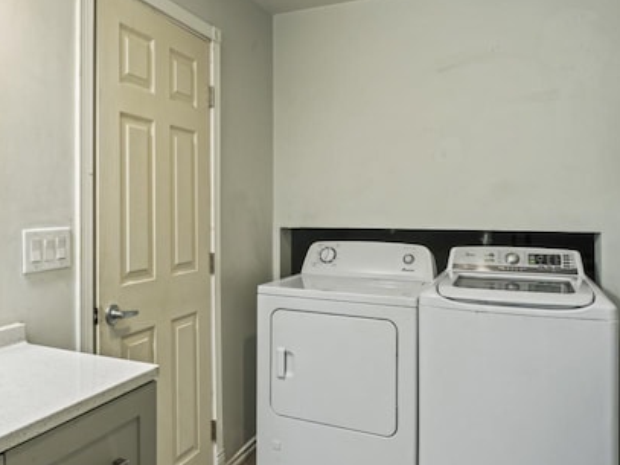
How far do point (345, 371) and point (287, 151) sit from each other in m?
1.30

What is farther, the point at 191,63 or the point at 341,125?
the point at 341,125

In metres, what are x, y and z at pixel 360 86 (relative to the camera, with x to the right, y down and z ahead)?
(0.27, -0.79, 2.82)

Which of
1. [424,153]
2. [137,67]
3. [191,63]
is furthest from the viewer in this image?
[424,153]

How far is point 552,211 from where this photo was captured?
2.53 metres

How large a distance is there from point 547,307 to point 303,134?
5.08ft

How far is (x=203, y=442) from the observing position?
2.32 m

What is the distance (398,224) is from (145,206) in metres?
1.38

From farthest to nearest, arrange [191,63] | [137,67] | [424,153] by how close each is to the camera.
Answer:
[424,153] > [191,63] > [137,67]

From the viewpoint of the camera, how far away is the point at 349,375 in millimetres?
2247

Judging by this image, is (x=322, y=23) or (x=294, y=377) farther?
(x=322, y=23)

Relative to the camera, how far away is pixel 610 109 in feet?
8.02

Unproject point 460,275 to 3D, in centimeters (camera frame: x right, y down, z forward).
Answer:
(71, 20, 254)

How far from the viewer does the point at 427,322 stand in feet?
6.96

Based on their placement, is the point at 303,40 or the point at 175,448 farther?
the point at 303,40

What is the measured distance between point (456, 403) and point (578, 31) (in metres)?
1.76

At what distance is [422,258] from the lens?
2690mm

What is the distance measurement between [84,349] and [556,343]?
5.35ft

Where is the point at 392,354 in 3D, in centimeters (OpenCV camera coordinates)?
(33, 50, 218)

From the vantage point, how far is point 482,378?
204 centimetres

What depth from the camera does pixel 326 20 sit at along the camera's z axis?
2.87 m

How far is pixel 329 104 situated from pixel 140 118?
4.19ft

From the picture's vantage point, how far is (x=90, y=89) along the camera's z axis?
5.31ft
